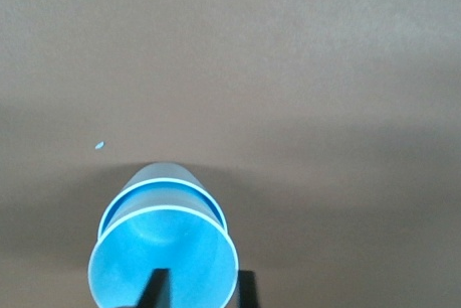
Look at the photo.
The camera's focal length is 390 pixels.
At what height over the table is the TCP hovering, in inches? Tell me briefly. The drop is 6.0 inches.
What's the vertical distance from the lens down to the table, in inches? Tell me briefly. The camera is at 11.7 inches.
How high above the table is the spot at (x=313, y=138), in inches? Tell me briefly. It's 0.0 inches up.
